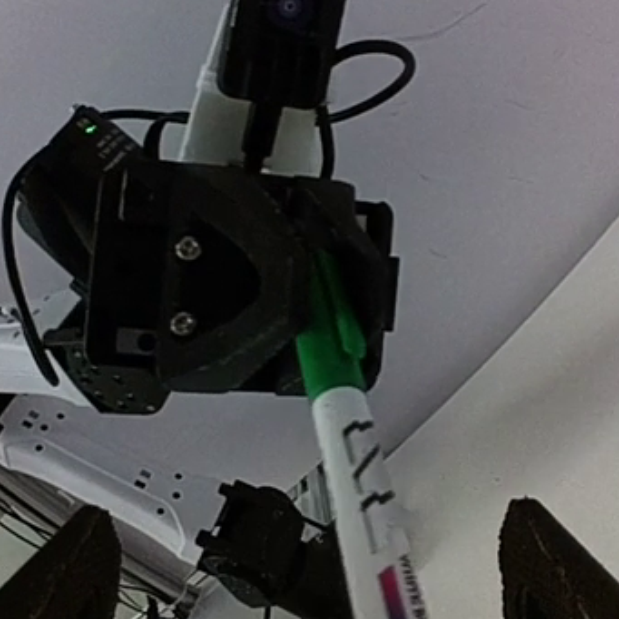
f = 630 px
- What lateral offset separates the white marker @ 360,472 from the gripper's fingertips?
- Right 0.6 centimetres.
